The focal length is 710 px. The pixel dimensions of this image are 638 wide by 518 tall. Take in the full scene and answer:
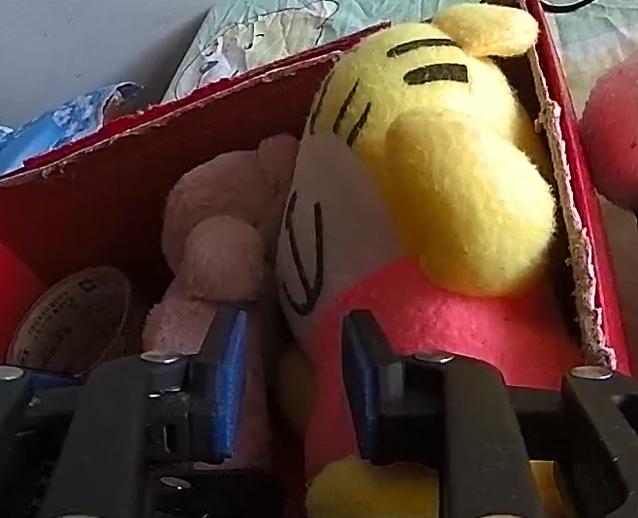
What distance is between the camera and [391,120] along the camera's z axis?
17.0cm

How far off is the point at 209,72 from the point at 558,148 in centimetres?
47.7

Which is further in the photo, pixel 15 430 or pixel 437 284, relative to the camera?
pixel 437 284

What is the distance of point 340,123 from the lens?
18.9 centimetres

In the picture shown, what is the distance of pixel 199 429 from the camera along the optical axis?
0.099 m

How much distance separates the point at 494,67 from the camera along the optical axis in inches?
7.50

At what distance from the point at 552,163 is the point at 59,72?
773mm

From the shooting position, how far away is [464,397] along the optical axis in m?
0.089

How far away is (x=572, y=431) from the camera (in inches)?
3.43

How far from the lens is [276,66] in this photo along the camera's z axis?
263 millimetres

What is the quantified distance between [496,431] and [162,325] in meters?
0.157

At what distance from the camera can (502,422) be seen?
0.268ft

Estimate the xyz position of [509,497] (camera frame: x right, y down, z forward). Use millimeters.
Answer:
(19, 24, 67)

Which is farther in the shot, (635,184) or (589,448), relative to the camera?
(635,184)

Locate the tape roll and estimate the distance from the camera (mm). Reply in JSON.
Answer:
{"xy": [81, 322], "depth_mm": 383}

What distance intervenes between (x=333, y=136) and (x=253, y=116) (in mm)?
89

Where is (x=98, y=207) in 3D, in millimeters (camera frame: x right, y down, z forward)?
(-102, -22, 325)

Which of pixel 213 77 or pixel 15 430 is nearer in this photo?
pixel 15 430
